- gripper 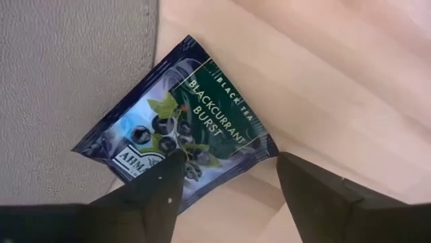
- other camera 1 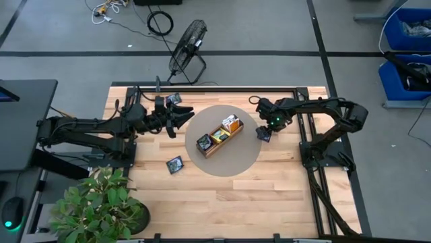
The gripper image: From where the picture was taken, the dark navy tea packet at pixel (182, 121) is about 0.10 metres away.
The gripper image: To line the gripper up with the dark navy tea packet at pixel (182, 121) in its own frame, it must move 0.02 metres up.
